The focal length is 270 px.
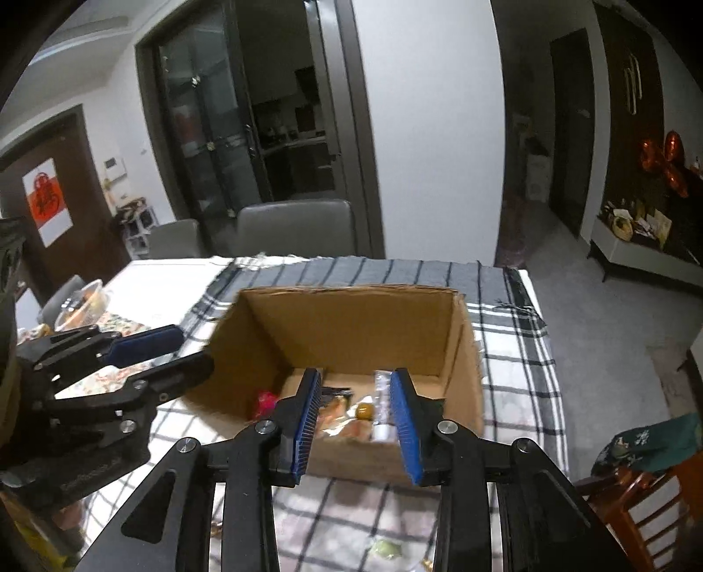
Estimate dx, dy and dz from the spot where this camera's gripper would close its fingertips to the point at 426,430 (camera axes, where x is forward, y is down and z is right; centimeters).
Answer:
(-5.0, 0.5, 2.2)

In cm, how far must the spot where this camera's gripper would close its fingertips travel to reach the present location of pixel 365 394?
21.3

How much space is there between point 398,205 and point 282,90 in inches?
112.07

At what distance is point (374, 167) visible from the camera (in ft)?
3.795

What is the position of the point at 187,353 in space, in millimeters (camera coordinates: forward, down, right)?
(432, 95, -315)

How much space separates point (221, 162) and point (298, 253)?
1.304m

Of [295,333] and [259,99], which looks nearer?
[295,333]

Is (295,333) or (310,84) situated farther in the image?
(310,84)

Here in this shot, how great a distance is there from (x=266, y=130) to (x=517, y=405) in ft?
13.100

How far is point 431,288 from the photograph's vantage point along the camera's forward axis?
0.797 feet

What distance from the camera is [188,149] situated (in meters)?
1.391

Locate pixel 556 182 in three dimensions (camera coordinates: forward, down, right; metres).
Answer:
(2.225, -1.367, 2.282)

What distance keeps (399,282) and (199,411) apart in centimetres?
41.5

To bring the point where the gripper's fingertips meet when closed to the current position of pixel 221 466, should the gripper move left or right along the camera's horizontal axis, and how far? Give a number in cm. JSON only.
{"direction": "left", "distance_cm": 4.0}

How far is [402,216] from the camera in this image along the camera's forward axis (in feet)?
4.224

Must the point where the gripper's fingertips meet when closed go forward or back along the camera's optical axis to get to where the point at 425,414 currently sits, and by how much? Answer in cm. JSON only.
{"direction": "back", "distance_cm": 4.1}

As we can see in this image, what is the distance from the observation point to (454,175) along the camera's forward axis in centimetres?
107.2

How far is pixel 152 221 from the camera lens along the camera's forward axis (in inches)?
66.92

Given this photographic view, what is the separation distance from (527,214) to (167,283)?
3030 mm

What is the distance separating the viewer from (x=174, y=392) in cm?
10.4

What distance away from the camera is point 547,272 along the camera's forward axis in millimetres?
1605

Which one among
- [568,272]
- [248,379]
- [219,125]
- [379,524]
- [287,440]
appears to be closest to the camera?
[287,440]

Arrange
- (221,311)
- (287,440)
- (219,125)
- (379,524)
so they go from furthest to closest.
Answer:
(219,125) → (221,311) → (379,524) → (287,440)

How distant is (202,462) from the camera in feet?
0.196

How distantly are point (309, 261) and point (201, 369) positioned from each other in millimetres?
508

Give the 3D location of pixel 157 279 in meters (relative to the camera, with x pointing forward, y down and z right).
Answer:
(0.706, -0.077, -0.643)

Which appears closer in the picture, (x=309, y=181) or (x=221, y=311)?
(x=221, y=311)
